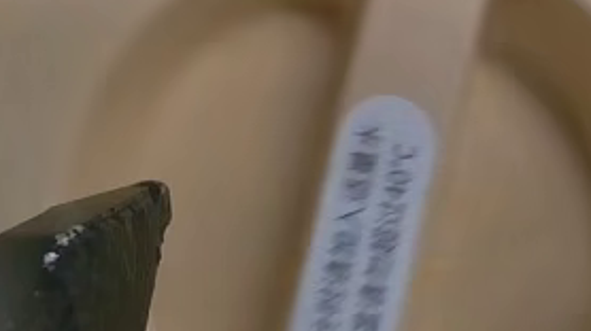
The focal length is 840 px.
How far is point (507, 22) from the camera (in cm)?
11.5
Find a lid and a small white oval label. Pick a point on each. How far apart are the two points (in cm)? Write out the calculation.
Lid: at (456, 96), depth ~ 10.6 cm
Small white oval label: at (358, 272), depth ~ 10.0 cm
Offset in the image plane ~ 2.5 cm
Depth offset = 10.6 - 10.0 = 0.6 cm
Distance = sqrt(offset in the image plane**2 + depth offset**2) = sqrt(2.5**2 + 0.6**2) = 2.6 cm
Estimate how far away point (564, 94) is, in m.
0.116
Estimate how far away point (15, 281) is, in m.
0.067
